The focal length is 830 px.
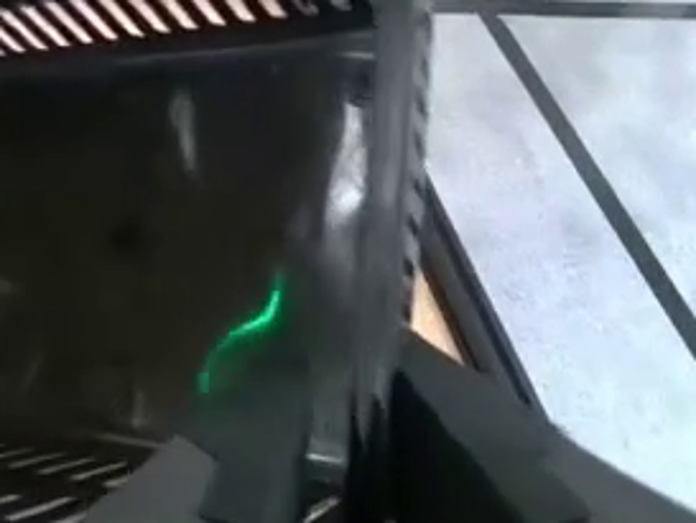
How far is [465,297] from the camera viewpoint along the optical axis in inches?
18.59

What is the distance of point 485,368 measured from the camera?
453 mm

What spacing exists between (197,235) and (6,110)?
7.4cm

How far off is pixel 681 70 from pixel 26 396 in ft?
7.799

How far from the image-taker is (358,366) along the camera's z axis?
0.324 ft

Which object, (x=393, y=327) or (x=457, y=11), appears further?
(x=457, y=11)

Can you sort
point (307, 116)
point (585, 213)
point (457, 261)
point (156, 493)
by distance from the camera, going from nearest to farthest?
point (156, 493) → point (307, 116) → point (457, 261) → point (585, 213)

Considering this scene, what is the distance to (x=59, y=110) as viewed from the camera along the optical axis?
0.208m

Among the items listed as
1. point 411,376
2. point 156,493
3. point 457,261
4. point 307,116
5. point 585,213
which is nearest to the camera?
point 156,493

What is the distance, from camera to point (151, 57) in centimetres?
20.1

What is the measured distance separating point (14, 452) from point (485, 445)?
13.0cm

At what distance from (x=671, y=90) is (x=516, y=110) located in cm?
53.0

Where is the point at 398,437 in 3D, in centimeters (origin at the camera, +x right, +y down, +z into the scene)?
(0.5, 1.9, 9.2)

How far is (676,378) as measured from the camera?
1.666 metres

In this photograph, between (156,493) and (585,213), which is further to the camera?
(585,213)

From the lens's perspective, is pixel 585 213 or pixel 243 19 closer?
pixel 243 19

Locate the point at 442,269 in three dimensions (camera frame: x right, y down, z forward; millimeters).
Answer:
(52, 4, 479)

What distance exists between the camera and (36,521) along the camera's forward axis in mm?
130

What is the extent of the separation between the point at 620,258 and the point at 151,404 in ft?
5.665

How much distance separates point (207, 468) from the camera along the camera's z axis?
6.9 cm

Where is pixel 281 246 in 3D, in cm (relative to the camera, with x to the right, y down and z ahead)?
(-1.5, -0.3, 17.7)

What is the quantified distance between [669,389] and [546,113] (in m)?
0.696

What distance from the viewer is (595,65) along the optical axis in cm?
215.7
